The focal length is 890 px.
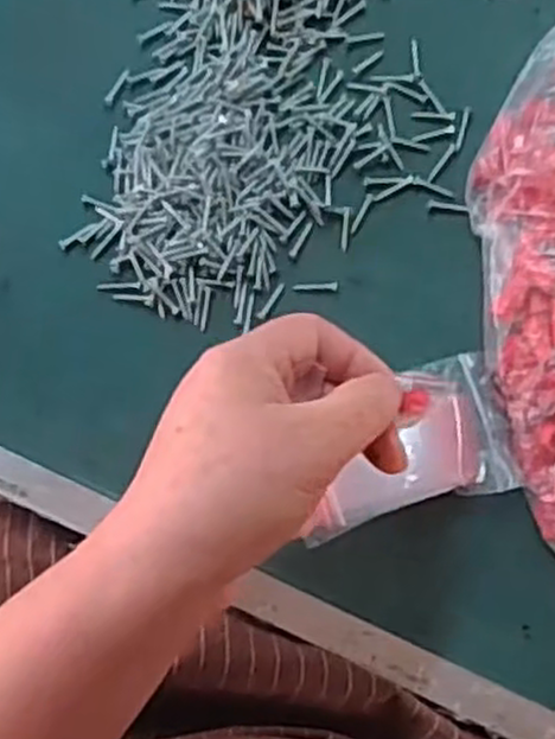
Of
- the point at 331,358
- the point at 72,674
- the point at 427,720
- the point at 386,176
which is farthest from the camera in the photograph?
the point at 386,176

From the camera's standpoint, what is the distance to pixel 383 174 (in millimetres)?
443

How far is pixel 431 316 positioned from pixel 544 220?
6.5 centimetres

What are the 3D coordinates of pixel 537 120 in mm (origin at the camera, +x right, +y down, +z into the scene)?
(118, -113, 429)

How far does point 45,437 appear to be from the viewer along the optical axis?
40.7 cm

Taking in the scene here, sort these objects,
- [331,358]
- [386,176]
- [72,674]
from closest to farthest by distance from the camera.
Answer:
[72,674], [331,358], [386,176]

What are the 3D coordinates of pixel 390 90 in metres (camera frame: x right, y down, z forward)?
(0.054, -0.135, 0.451)

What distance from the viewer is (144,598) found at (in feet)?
0.882

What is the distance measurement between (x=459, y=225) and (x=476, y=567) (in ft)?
0.538

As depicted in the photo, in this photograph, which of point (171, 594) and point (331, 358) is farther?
point (331, 358)

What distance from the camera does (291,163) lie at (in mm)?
435

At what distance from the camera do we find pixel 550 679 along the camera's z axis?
424 millimetres

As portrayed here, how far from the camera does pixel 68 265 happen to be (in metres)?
0.425

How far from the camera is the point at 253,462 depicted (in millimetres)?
280

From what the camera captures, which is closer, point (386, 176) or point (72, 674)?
point (72, 674)

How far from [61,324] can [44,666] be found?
0.197 metres

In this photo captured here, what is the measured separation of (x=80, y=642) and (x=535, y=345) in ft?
0.815

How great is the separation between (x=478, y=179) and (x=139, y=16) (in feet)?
0.595

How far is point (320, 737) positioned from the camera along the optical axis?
0.383 meters

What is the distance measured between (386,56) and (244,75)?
71mm

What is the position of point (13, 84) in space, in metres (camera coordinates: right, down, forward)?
(-0.130, -0.139, 0.438)

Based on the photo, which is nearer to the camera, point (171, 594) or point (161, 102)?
point (171, 594)

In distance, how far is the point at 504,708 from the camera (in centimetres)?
41.3
